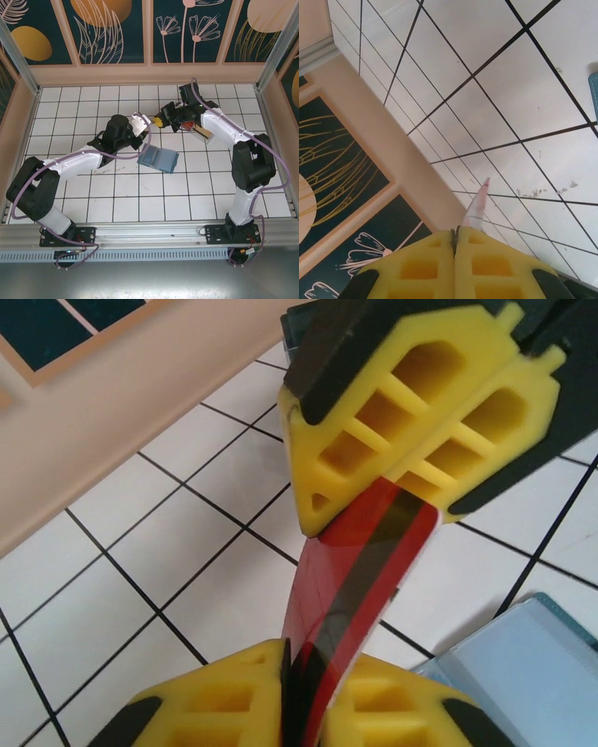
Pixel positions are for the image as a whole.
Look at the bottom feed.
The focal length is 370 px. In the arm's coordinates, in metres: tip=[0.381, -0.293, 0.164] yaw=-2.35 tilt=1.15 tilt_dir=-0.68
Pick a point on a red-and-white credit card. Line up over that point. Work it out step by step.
Red-and-white credit card: pixel (359, 570)
Going straight down, the gripper lands at: (303, 659)
Error right in the picture ≈ 0.018 m
Error up in the picture ≈ 0.003 m
Picture right, in the arm's axes = (cos(yaw), sin(yaw)) = (cos(-2.35), sin(-2.35)) = (-0.703, -0.711)
Picture up, in the arm's axes = (-sin(yaw), cos(yaw)) = (0.711, -0.703)
Move = error right × picture right + error up × picture up = 0.018 × (-0.703, -0.711) + 0.003 × (0.711, -0.703) = (-0.011, -0.015) m
Goal = tip + move = (0.381, -0.293) + (-0.011, -0.015) = (0.370, -0.308) m
Distance to move = √((-0.011)² + (-0.015)²) = 0.019 m
Lined up before moving (within 0.02 m)? 0.019 < 0.02, so yes
